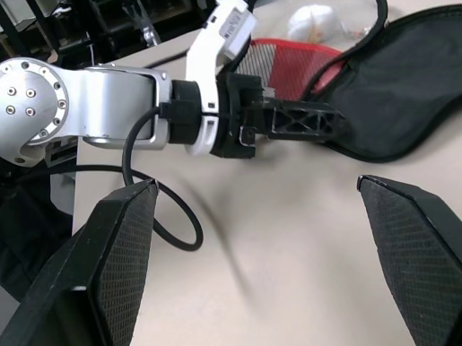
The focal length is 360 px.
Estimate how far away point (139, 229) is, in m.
0.087
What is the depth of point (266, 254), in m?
0.266
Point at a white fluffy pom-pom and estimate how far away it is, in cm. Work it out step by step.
Location: (312, 23)
Edge pixels: (288, 24), (338, 24)
Size in the image = 338 - 288 = 50 px
Real size ≈ 5.9 cm
Distance = focal length * real size / size in the image = 360 * 5.9 / 50 = 42.5 cm
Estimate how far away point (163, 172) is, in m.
0.358
